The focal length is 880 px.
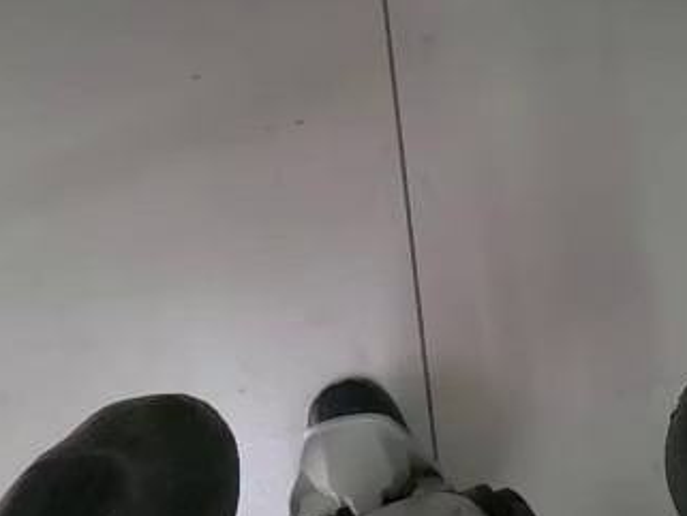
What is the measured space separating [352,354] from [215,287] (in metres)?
0.106

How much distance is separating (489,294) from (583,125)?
13.5cm

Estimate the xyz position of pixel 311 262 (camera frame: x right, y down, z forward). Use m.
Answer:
(-0.023, 0.004, 0.613)

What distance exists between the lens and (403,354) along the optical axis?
0.610 m

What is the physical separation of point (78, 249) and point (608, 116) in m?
0.381

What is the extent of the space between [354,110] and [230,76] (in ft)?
0.289

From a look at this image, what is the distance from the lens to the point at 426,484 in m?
0.312

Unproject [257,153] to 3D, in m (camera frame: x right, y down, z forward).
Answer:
(-0.059, -0.071, 0.615)

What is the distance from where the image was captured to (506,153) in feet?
2.013

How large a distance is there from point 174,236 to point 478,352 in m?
0.227

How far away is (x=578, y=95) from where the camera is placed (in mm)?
614

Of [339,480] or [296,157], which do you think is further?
[296,157]

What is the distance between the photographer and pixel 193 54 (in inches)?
24.28

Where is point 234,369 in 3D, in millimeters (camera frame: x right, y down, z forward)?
(-77, 79, 611)

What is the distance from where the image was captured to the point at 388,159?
0.614 metres

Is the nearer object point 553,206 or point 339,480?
point 339,480

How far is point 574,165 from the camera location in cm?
61.2

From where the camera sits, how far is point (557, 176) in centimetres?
61.2

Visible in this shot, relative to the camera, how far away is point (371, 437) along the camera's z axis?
312 millimetres

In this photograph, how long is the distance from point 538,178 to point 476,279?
3.24 inches
